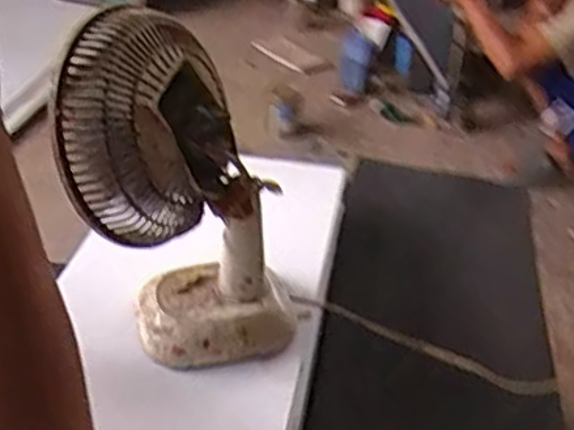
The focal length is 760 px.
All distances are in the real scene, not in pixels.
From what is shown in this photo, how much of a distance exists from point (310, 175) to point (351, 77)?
1344 millimetres

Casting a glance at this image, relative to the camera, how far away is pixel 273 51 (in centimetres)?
250.4

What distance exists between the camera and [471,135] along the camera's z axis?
80.37 inches

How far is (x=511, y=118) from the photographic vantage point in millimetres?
1950

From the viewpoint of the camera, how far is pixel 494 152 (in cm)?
202.2

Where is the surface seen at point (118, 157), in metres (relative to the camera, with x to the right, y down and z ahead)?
(-0.136, -0.047, 0.628)

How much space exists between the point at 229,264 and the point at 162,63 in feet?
0.737

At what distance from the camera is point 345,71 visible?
2.313 m

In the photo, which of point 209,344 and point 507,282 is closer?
point 209,344

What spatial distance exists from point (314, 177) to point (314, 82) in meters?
1.378

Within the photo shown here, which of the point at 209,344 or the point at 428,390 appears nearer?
the point at 209,344

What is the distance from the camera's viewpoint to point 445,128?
2066mm

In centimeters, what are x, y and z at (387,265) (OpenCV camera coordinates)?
(14.4, 7.3, 108.4)

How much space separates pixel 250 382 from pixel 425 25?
1.474 metres

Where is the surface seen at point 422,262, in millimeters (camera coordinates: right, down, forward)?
(191, 66, 1065)

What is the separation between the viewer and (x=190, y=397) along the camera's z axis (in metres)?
0.736

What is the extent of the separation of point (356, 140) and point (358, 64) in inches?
10.14

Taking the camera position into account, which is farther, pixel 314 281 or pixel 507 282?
pixel 507 282

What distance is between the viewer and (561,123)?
1812 mm

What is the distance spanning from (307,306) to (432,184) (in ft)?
1.305

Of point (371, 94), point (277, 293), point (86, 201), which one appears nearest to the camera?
point (86, 201)

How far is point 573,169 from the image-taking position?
1.880 metres

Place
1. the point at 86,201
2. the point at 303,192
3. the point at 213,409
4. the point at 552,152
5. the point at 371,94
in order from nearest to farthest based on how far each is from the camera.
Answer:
the point at 86,201, the point at 213,409, the point at 303,192, the point at 552,152, the point at 371,94
